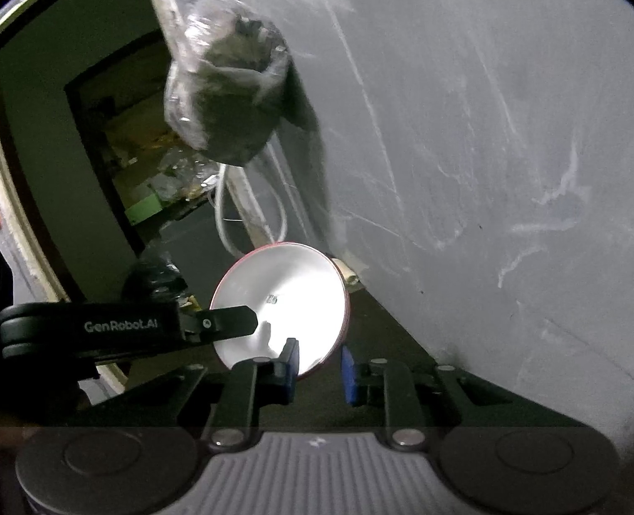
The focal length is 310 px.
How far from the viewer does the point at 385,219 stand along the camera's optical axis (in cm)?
29.7

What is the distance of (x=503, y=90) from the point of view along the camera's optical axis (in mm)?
99

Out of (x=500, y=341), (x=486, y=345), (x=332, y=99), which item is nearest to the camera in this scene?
(x=500, y=341)

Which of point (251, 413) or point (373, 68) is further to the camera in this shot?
point (373, 68)

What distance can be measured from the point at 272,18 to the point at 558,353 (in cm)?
42.6

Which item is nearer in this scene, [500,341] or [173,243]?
[500,341]

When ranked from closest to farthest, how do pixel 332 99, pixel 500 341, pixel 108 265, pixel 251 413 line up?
1. pixel 251 413
2. pixel 500 341
3. pixel 332 99
4. pixel 108 265

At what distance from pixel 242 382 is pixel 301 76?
1.122 ft

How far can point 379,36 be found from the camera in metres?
0.15

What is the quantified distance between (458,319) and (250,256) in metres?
0.17

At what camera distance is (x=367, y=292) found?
47.5 cm

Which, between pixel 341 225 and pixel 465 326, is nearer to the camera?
pixel 465 326

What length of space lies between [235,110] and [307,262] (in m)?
0.29

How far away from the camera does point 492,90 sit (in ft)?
0.34

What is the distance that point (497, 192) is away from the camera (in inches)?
5.31

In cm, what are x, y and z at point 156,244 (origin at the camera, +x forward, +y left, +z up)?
(178.7, 102.9, 9.2)

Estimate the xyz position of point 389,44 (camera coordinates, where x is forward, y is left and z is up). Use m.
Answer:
(0.152, -0.044, 0.131)

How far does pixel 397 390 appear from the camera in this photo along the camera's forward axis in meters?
0.07

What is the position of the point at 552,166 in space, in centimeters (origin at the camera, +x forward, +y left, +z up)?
(9.4, -9.5, 3.8)

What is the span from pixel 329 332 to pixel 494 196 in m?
0.11

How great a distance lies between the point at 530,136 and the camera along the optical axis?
0.321 feet

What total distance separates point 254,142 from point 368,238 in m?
0.25

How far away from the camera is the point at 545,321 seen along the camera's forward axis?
130mm
